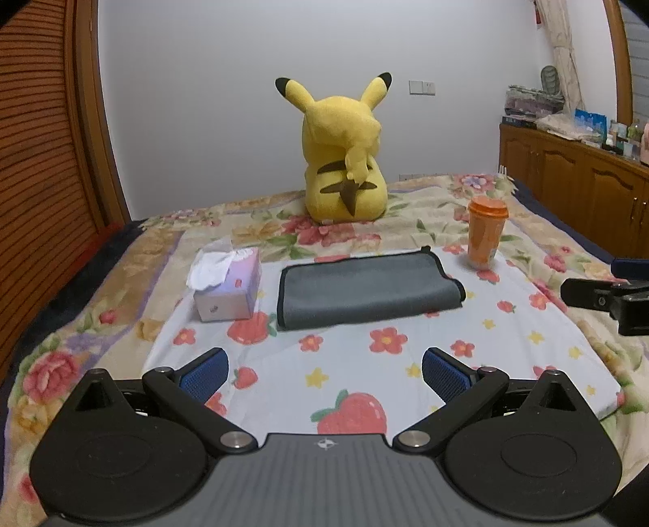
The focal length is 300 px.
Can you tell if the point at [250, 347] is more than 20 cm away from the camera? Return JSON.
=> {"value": true}
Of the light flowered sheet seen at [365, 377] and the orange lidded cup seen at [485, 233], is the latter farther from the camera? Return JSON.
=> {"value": true}
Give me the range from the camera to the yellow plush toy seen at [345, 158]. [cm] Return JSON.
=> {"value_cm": 72.4}
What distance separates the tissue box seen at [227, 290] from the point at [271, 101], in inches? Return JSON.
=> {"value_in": 57.5}
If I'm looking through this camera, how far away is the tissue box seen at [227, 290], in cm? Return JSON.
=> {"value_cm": 45.0}
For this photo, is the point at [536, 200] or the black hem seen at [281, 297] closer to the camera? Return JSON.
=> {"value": "black hem seen at [281, 297]"}
